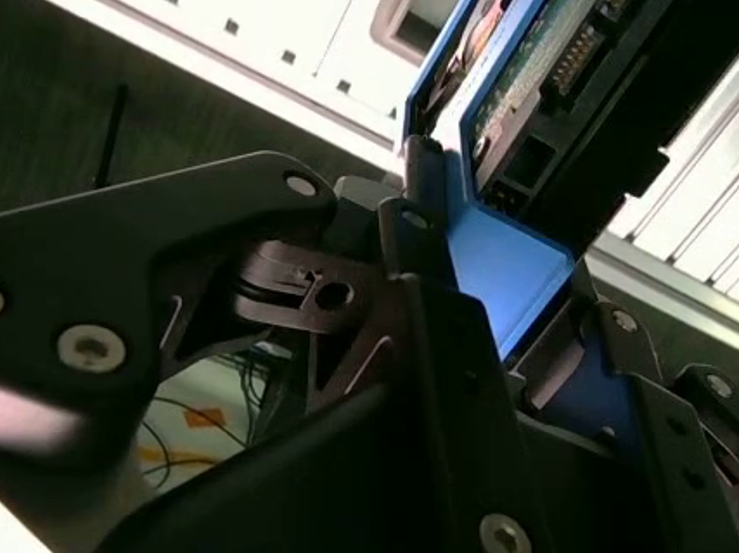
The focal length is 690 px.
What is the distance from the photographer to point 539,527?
0.071 m

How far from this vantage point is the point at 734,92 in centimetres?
43.6

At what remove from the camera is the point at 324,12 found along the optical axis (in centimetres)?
43.6

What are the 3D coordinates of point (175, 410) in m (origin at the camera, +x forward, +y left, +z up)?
(1.551, 0.422, -0.294)

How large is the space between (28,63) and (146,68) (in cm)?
22.1

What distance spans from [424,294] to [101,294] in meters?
0.041

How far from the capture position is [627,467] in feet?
0.302

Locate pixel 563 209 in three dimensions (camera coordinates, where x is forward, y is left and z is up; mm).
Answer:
(129, -37, 13)

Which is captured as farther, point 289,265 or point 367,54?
point 367,54

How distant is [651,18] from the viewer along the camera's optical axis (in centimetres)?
10.8

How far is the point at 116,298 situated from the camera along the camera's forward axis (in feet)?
0.260

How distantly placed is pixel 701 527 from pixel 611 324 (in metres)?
0.048

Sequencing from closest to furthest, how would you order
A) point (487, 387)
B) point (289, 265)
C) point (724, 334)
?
point (487, 387), point (289, 265), point (724, 334)

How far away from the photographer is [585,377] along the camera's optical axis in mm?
116

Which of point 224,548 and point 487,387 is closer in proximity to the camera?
point 224,548

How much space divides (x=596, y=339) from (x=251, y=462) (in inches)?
2.78

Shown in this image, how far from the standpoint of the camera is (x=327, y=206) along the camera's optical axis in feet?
0.375

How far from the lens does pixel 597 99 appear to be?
11.8 centimetres

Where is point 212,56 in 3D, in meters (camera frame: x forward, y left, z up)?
(0.458, 0.103, 0.145)

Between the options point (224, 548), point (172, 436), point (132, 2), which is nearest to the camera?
point (224, 548)

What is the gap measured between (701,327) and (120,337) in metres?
0.551

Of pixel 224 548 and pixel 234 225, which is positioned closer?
pixel 224 548

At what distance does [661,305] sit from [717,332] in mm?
58
